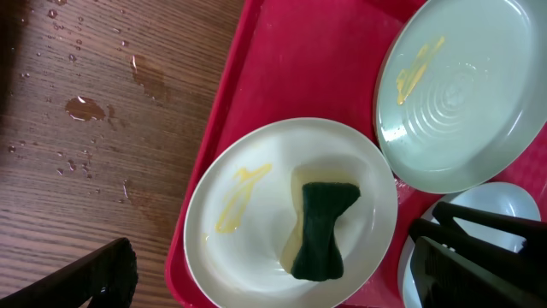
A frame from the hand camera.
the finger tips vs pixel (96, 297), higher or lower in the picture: Higher
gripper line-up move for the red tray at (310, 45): Right 29 mm and up 53 mm
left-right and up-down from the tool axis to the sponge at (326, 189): Right 42 mm and down 50 mm
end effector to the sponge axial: 116 mm
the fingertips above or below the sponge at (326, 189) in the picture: Below
